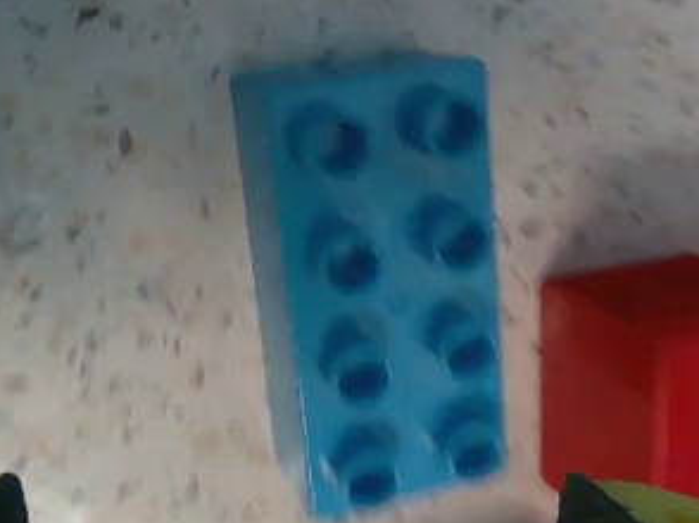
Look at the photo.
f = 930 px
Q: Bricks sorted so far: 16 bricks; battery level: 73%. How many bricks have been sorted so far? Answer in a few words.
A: 16 bricks
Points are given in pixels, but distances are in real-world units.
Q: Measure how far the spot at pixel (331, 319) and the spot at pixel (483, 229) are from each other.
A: The distance is about 0.025 meters.
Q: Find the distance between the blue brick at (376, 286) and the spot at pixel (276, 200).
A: About 0.019 meters apart.
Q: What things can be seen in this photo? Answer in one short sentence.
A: A blue toy brick, part of a red object, a bit of something yellow-green and dark gripper tips are seen on a pale speckled surface.
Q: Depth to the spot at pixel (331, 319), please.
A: I'd say 0.127 meters.
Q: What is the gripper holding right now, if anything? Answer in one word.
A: Nothing
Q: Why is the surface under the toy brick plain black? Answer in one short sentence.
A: The surface isn't plain black; it is pale with darker speckles.
